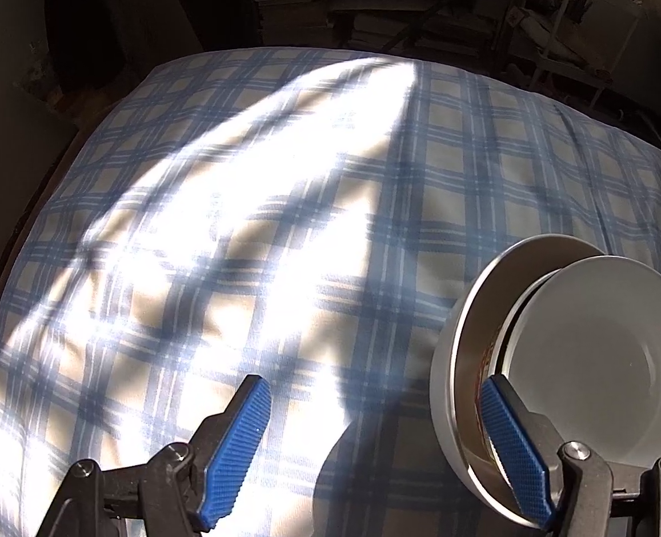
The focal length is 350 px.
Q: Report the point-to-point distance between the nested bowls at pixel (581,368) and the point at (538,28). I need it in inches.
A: 32.1 in
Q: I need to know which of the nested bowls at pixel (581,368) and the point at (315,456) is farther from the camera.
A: the point at (315,456)
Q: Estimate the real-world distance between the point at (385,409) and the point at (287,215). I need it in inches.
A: 5.2 in
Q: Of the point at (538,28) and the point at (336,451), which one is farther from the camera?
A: the point at (538,28)
